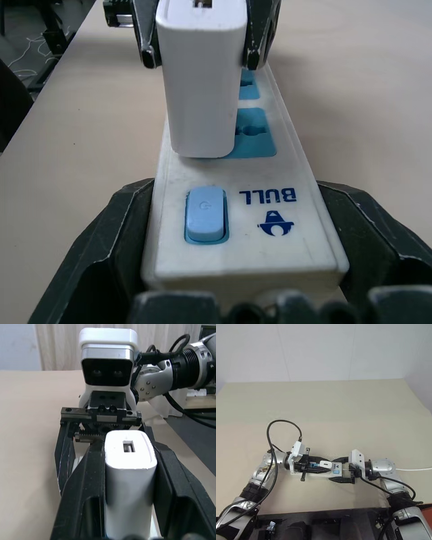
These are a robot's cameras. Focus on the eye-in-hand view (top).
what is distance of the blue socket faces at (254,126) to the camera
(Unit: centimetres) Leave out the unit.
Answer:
10.8
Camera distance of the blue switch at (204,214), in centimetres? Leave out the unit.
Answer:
7.5
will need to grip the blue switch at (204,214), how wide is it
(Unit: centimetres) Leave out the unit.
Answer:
1.1
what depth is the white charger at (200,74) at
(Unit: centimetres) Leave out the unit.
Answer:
7.3
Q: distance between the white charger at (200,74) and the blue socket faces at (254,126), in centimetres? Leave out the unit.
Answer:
4.1
